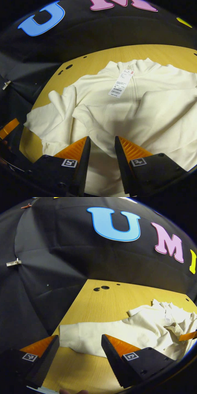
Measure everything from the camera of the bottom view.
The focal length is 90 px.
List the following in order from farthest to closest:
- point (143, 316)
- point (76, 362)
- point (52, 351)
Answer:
point (143, 316) → point (76, 362) → point (52, 351)

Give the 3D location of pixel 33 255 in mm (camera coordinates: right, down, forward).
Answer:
(-393, -299, 390)

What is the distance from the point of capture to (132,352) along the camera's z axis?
7.3cm

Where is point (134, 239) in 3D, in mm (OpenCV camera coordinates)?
(247, -379, 402)

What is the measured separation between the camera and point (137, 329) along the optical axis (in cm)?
25.7

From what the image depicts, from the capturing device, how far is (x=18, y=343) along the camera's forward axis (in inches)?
11.14

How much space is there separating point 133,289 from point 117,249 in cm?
31.4

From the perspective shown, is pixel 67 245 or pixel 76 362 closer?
pixel 76 362

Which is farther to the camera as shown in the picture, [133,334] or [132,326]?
[132,326]

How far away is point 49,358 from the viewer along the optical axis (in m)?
0.07

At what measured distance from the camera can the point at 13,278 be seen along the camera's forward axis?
0.32 m

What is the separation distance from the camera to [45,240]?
390 millimetres

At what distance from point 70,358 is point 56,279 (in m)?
0.56

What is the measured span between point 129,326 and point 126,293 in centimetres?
28.0

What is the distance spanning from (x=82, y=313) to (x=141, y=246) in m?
0.56

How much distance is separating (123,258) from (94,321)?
476mm

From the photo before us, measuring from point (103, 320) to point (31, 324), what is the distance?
19.30 inches

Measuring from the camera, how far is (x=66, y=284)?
24.28 inches

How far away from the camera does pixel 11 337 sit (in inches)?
9.81

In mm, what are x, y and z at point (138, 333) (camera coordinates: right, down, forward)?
(137, 135, 240)

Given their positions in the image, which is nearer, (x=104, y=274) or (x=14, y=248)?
(x=14, y=248)

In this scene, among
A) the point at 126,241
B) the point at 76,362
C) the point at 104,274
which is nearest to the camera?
the point at 76,362

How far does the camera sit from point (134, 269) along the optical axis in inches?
22.54
